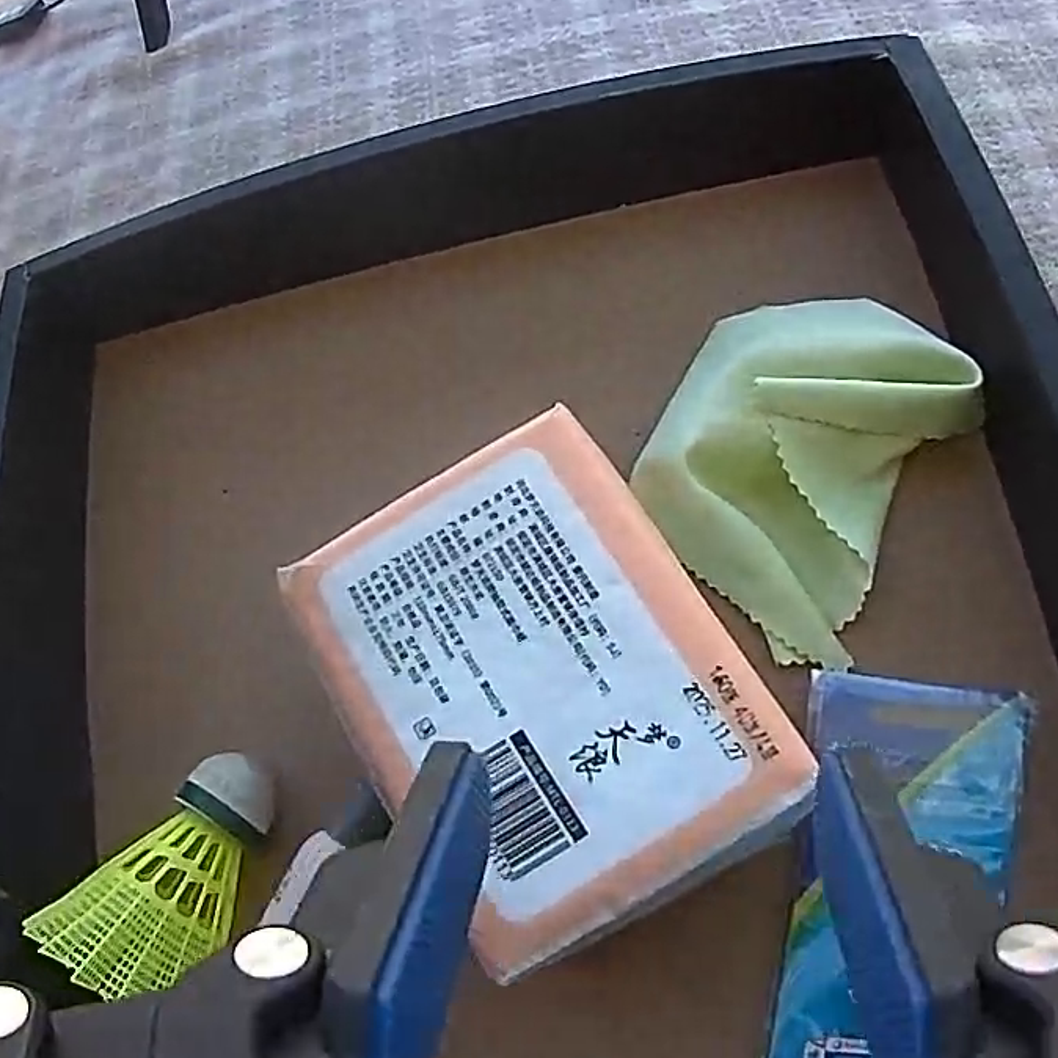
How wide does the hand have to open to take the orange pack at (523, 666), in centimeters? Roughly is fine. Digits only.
8
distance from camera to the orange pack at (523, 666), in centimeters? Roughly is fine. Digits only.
21
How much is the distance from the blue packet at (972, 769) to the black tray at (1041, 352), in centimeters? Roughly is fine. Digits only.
11
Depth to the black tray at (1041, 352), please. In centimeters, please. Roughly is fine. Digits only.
23
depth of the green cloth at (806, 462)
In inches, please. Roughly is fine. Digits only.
10
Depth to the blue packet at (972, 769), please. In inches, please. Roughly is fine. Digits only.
9
